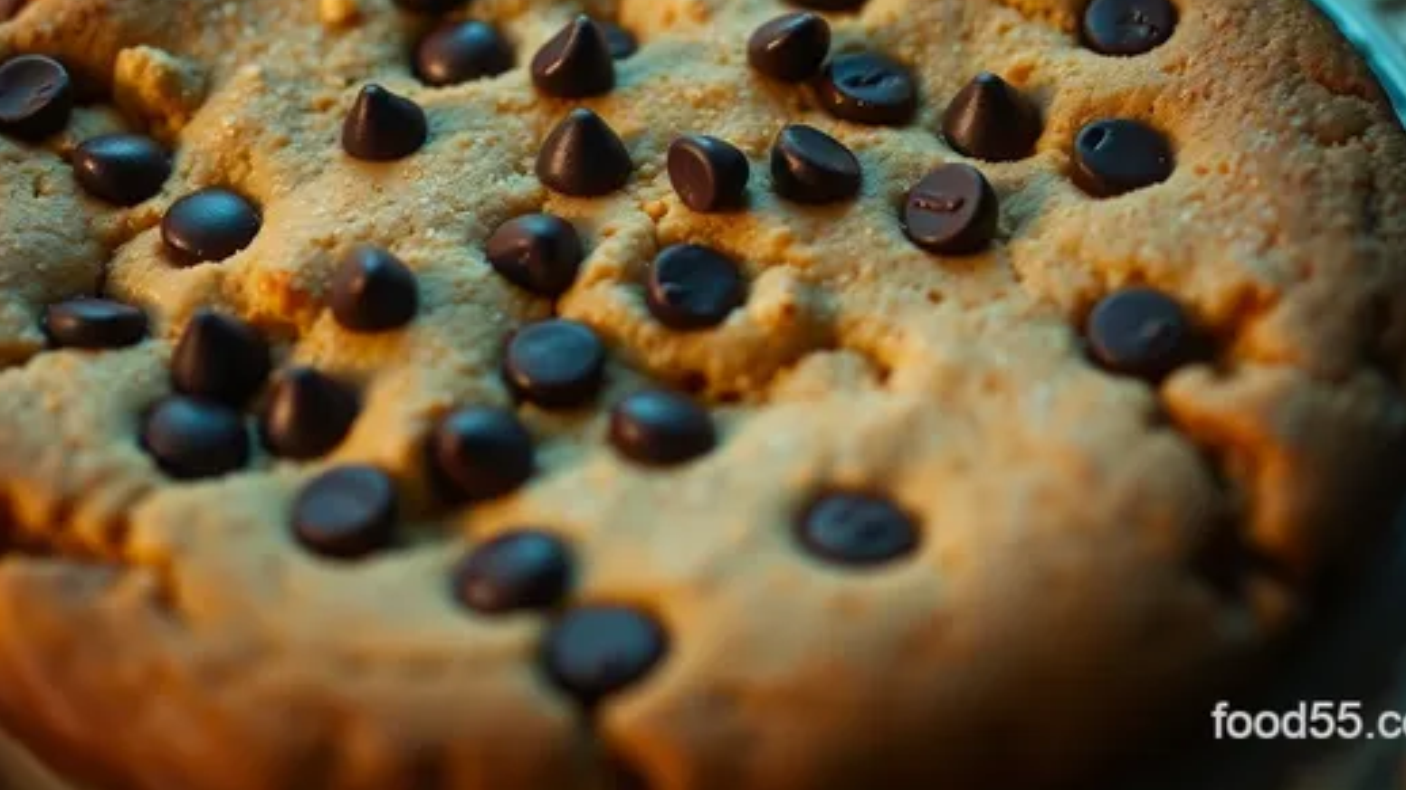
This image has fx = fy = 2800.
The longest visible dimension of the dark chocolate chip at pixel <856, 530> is 0.4 in.
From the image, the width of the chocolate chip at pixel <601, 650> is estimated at 0.4 in.
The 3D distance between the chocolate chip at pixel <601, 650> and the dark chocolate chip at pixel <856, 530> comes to 1.0 in.
